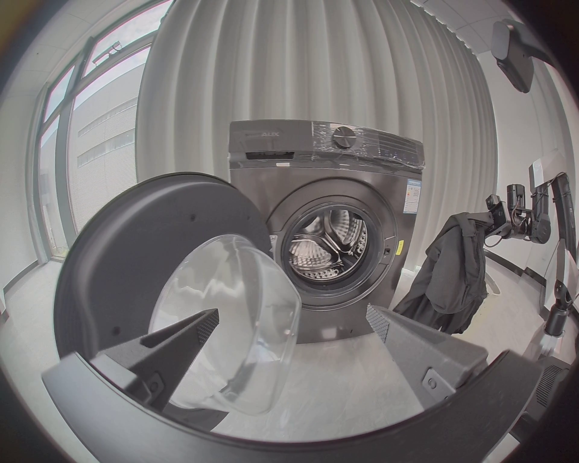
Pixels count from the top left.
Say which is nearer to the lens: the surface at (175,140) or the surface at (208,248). The surface at (208,248).
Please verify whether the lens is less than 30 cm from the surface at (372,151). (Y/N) N.
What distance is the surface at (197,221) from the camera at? Roughly 15.9 cm.
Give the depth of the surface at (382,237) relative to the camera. Roughly 46.2 cm.
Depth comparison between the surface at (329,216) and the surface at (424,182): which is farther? The surface at (424,182).
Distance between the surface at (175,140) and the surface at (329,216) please Roughly 85.8 cm.
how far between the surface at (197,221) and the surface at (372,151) Roughly 43.0 cm.
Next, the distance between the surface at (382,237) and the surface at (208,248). Roughly 49.0 cm.
